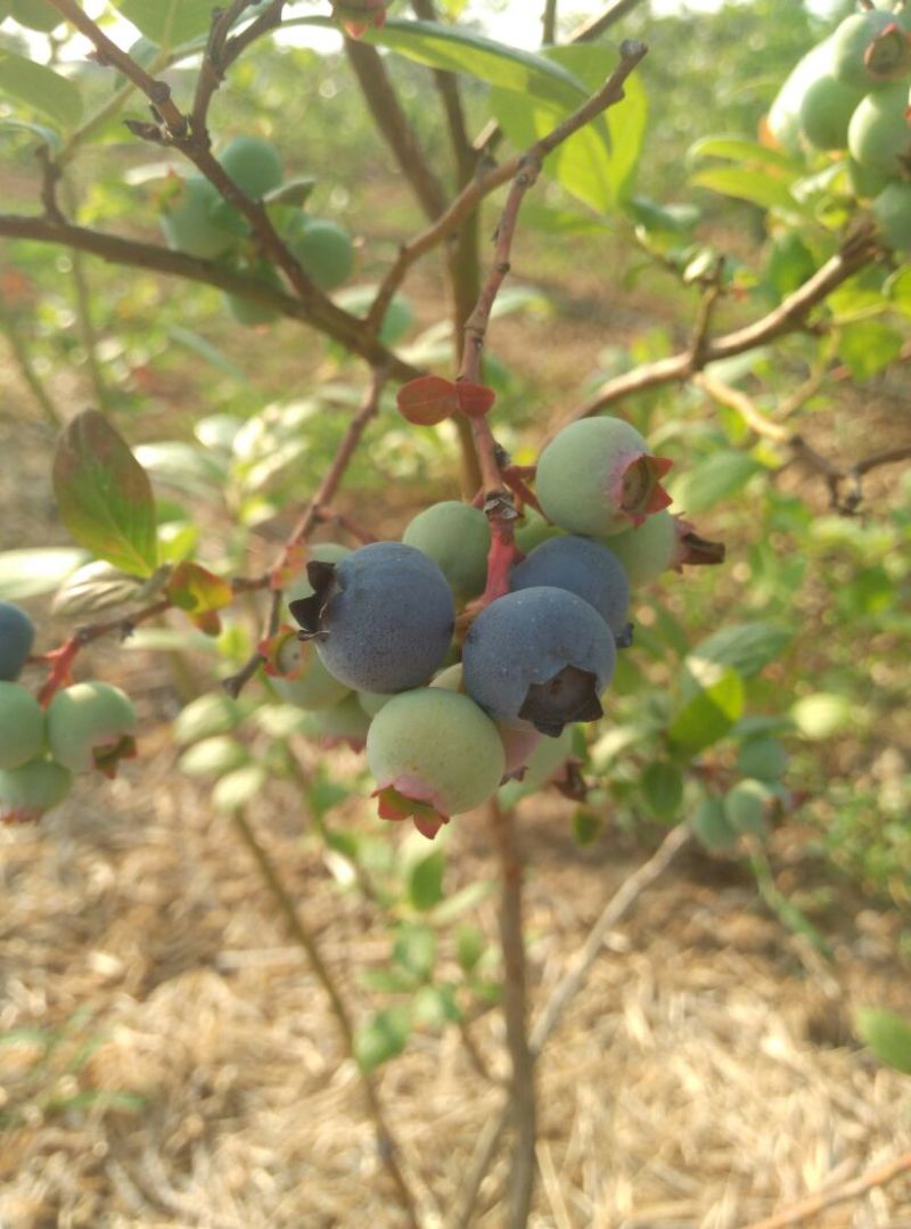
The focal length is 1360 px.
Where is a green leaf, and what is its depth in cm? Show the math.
Pixel: (476, 59)
Edge pixels: (311, 17), (584, 91)
Apparent span = sqrt((584 - 311)**2 + (91 - 17)**2) = 283 px
Physical span ~ 3.4 cm
Depth = focal length * physical span / apparent span = 1360 * 3.4 / 283 = 16.3 cm
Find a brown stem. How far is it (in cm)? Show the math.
Pixel: (560, 1006)
Edge pixels: (453, 1223), (675, 828)
Apparent span = sqrt((675 - 453)**2 + (1223 - 828)**2) = 453 px
Physical span ~ 10.5 cm
Depth = focal length * physical span / apparent span = 1360 * 10.5 / 453 = 31.5 cm
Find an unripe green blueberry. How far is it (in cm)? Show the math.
Pixel: (433, 756)
Edge pixels: (417, 827), (452, 693)
Apparent span = sqrt((452 - 417)**2 + (827 - 693)**2) = 138 px
Physical span ~ 1.3 cm
Depth = focal length * physical span / apparent span = 1360 * 1.3 / 138 = 12.8 cm
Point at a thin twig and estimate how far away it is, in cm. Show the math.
Pixel: (739, 337)
Edge pixels: (565, 420), (877, 253)
Apparent span = sqrt((877 - 565)**2 + (420 - 253)**2) = 354 px
Physical span ~ 5.8 cm
Depth = focal length * physical span / apparent span = 1360 * 5.8 / 354 = 22.3 cm
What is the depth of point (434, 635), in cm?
13.2
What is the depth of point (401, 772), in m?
0.129
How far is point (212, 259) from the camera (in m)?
0.201
